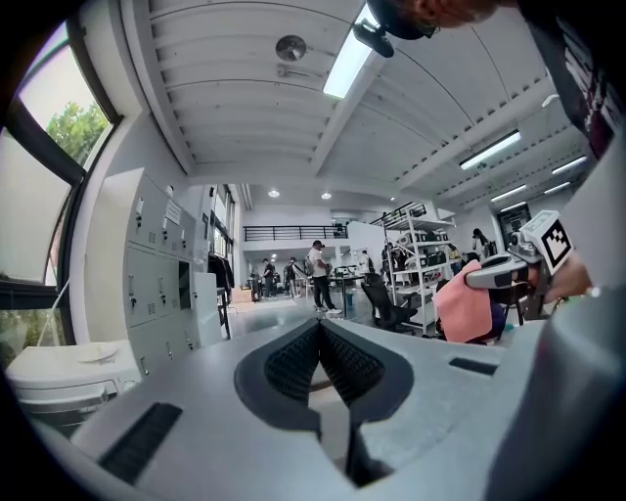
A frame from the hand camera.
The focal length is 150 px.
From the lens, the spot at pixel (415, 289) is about 2.30 metres away.
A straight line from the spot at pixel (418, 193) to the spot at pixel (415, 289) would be 2.37 metres long.
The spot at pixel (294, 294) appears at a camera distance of 5.36 metres.
